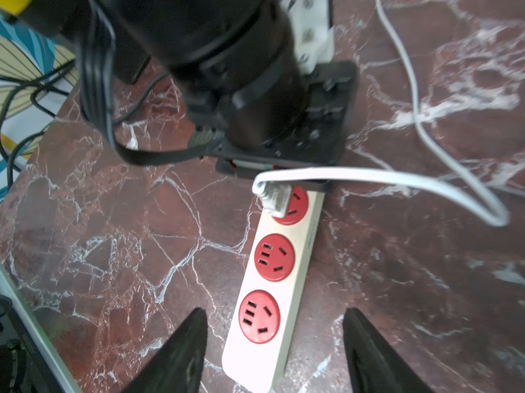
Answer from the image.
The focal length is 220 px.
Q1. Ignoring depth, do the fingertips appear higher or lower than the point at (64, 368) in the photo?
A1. Higher.

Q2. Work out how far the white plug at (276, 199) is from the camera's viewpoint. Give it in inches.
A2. 6.9 inches.

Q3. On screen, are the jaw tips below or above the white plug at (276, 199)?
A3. Below.

